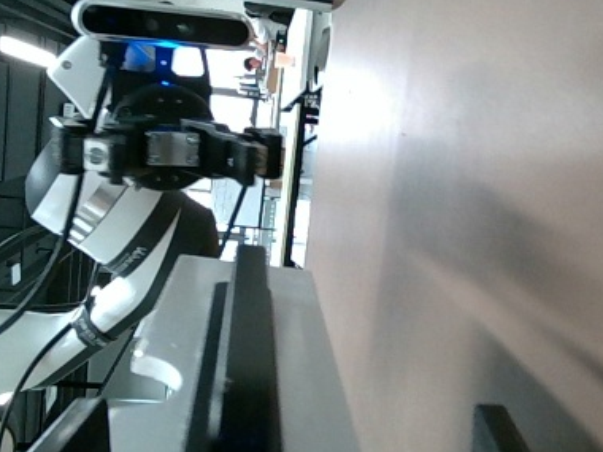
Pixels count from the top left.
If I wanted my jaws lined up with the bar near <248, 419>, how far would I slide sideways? 0.011m left
